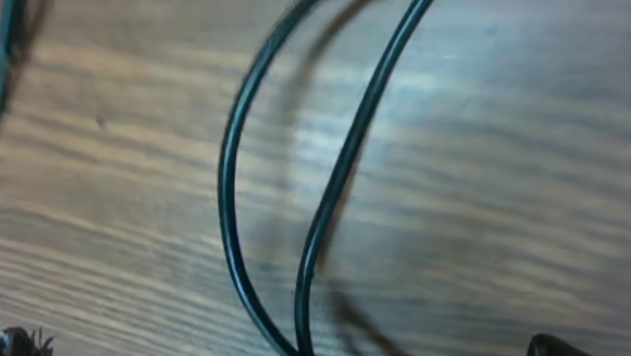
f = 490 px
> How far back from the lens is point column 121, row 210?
I'd estimate 7.3 inches.
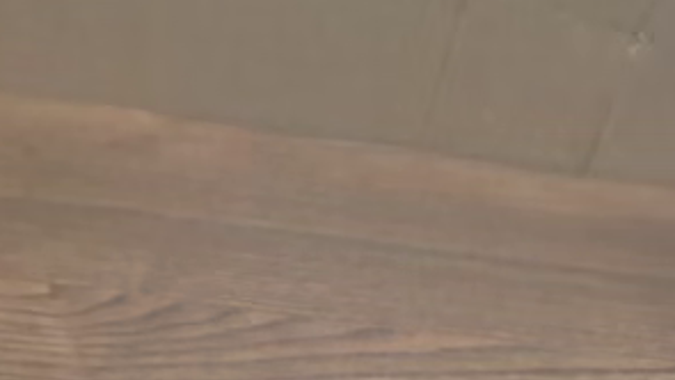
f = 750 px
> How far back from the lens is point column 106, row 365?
I'd estimate 13.3 inches.
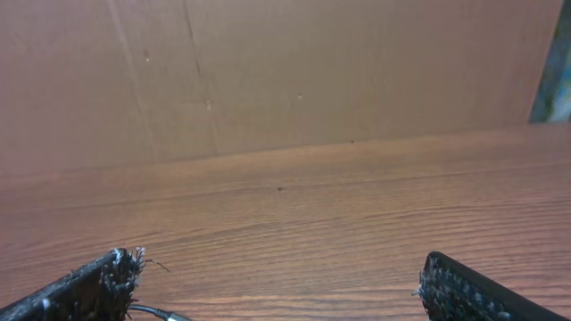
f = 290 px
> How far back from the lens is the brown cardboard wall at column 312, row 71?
I'd estimate 22.3 inches.
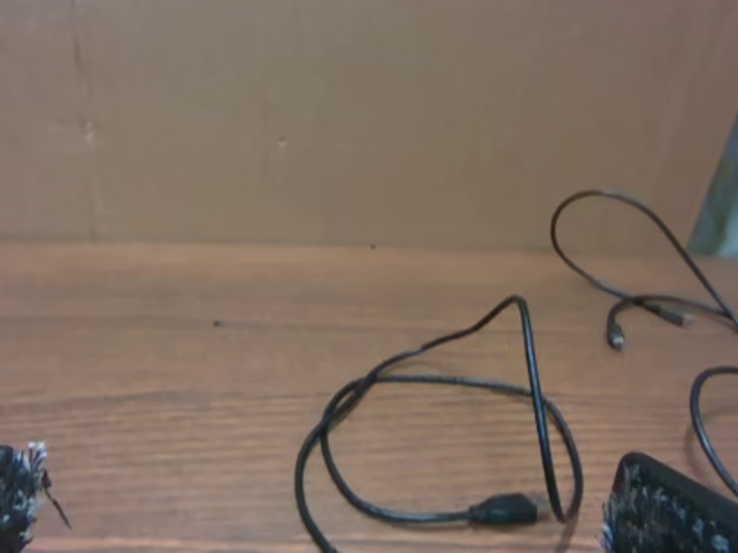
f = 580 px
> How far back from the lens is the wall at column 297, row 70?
I'd estimate 21.9 inches.
